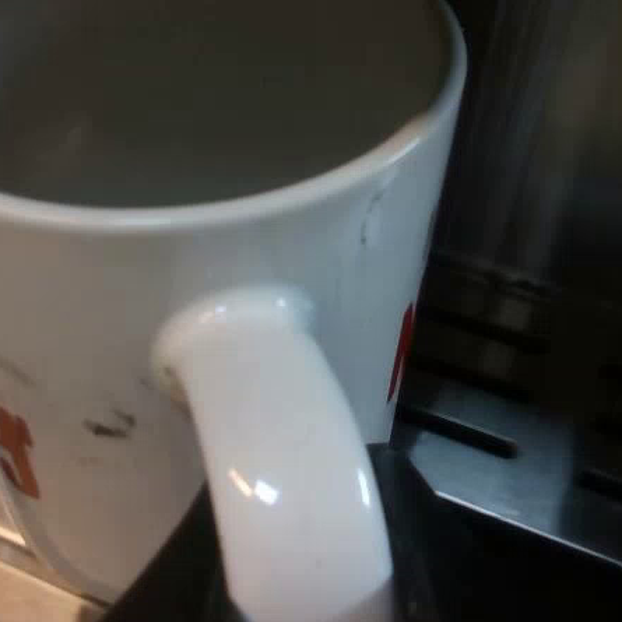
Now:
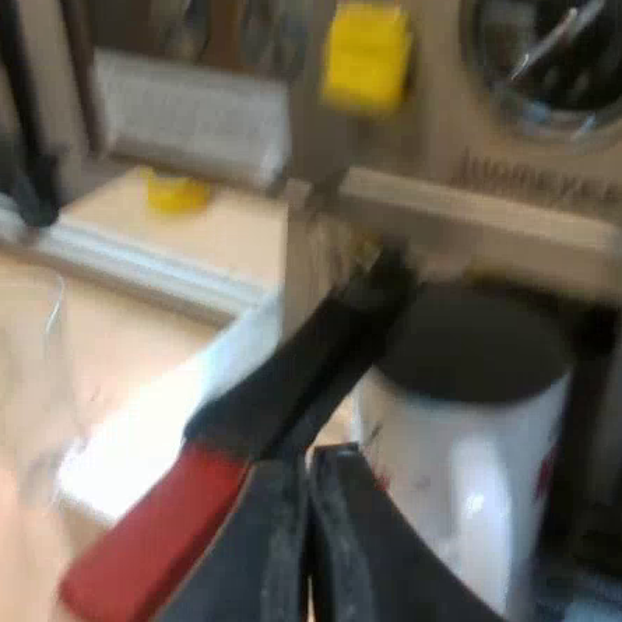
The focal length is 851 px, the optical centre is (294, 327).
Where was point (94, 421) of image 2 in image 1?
out of view
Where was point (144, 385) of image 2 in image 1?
out of view
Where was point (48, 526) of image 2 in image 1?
out of view
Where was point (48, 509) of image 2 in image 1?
out of view
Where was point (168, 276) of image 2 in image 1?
out of view
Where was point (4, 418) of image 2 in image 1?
out of view
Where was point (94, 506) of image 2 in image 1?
out of view
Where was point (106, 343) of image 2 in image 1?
out of view
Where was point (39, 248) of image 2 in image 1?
out of view
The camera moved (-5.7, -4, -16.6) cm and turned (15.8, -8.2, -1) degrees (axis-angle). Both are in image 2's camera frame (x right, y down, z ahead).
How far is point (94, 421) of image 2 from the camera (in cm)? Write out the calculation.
In image 1: out of view, so can't triangulate
Estimated depth ≈ 54.5 cm
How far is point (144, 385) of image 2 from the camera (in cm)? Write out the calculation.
In image 1: out of view, so can't triangulate
Estimated depth ≈ 57.6 cm
